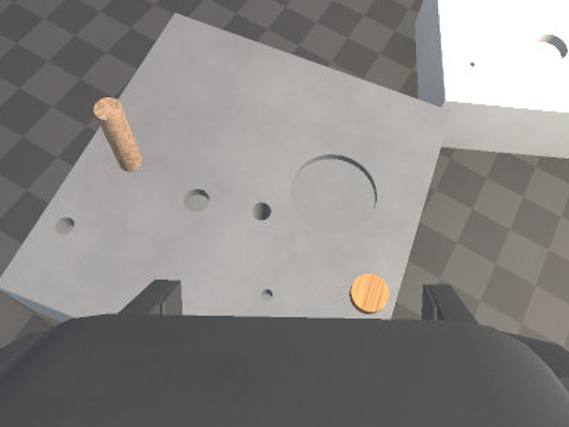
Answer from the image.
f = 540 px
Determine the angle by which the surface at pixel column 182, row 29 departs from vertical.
roughly 90°
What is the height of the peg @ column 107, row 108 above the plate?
roughly 2 inches
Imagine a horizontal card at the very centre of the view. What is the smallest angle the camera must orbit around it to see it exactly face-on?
roughly 23°
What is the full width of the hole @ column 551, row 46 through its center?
roughly 1 inch
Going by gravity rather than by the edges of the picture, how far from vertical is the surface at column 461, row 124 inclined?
roughly 0°
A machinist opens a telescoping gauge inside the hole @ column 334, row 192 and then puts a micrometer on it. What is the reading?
roughly 2 inches
